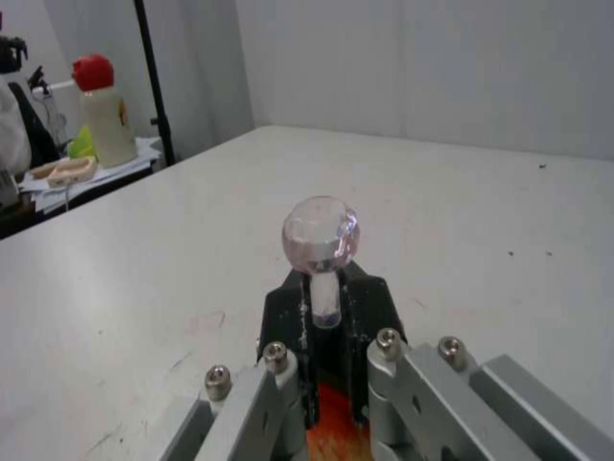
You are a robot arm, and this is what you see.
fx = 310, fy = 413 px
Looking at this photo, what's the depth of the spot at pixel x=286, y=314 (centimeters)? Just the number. 10.0
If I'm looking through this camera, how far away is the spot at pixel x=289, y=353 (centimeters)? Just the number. 8.7
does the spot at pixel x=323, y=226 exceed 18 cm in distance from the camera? no
